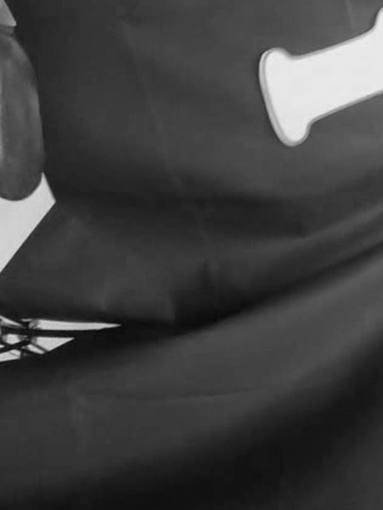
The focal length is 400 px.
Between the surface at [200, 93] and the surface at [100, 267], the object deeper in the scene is the surface at [100, 267].
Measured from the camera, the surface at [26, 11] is 20 inches away.
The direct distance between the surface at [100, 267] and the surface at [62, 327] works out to 9 inches.
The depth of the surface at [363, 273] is 28 inches.
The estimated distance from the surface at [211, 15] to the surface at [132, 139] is 10 inches.
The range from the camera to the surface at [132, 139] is 25 inches.
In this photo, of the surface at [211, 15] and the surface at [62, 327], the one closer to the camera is the surface at [211, 15].
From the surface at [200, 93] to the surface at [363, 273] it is 19 inches.
